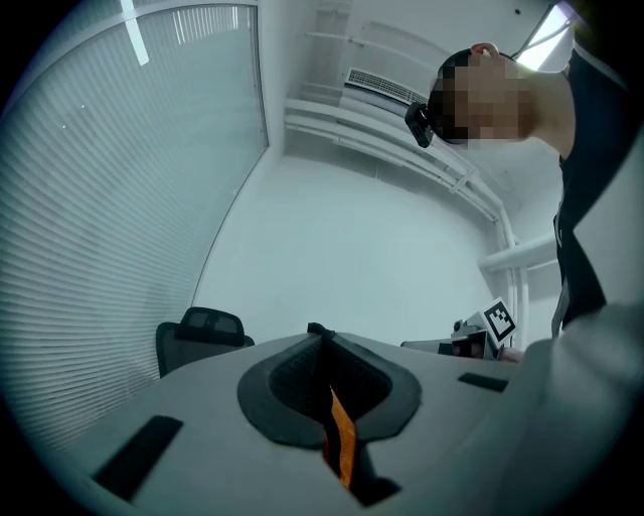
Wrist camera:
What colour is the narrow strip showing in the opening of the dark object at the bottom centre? The narrow strip is orange.
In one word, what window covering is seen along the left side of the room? Blinds
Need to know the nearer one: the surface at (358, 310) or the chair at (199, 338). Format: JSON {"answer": "chair at (199, 338)"}
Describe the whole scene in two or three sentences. A wide fisheye view shows a pale surface with a dark, two-lobed object in the middle and a bright strip showing in its opening. Someone with a black device on their head leans in from the right, near a piece of equipment bearing a square black-and-white marker. Behind are a dark chair, a glass partition with blinds, and white walls with pipes near the ceiling.
